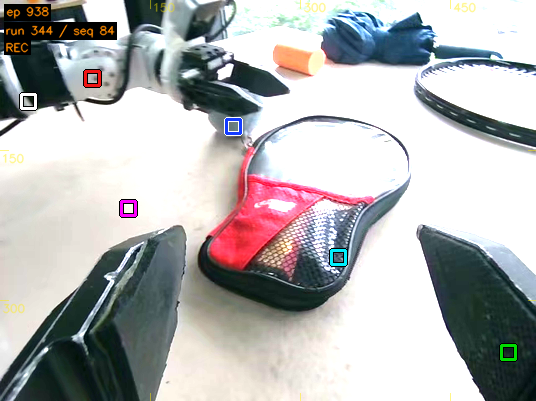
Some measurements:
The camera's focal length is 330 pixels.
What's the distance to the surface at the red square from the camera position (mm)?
349 millimeters

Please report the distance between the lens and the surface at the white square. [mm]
331 millimeters

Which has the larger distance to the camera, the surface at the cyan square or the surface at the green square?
the surface at the cyan square

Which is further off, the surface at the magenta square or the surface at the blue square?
the surface at the blue square

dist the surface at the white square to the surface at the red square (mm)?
66 millimeters

